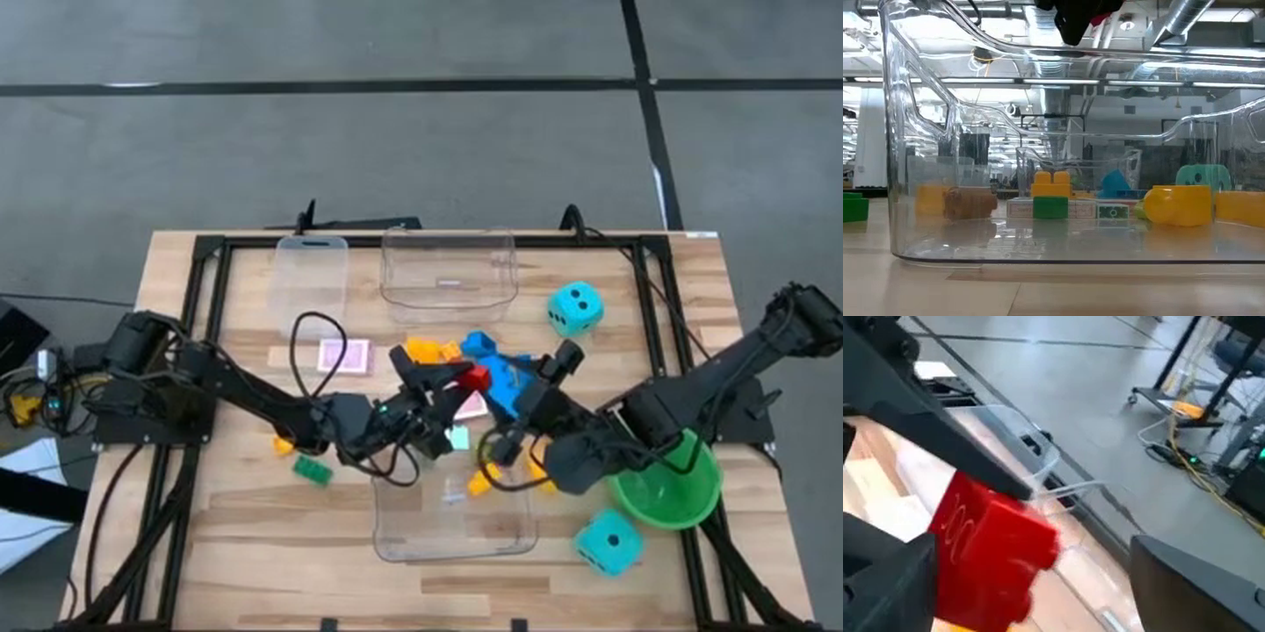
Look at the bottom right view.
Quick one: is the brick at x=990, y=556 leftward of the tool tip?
yes
